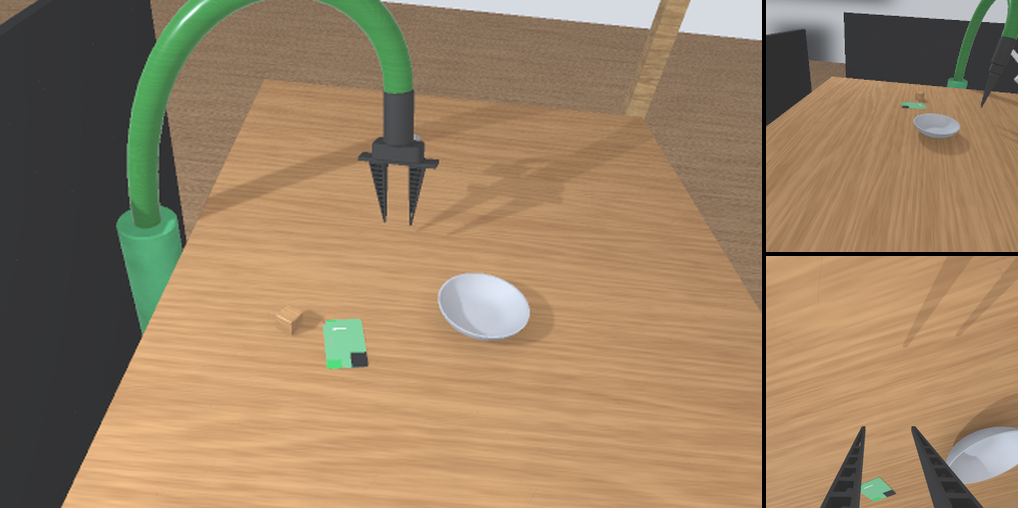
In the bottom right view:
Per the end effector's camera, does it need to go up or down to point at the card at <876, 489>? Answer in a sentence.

In the camera picture, the vertical way to aim at the card at <876, 489> is down.

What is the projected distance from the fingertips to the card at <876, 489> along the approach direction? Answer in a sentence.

Looking down the gripper's axis, the fingertips are behind the card at <876, 489> by 0.074 m.

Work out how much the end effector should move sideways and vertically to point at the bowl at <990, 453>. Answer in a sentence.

For a straight-on approach to the bowl at <990, 453>, shift the end effector 0.188 m to the right and 0.119 m down.

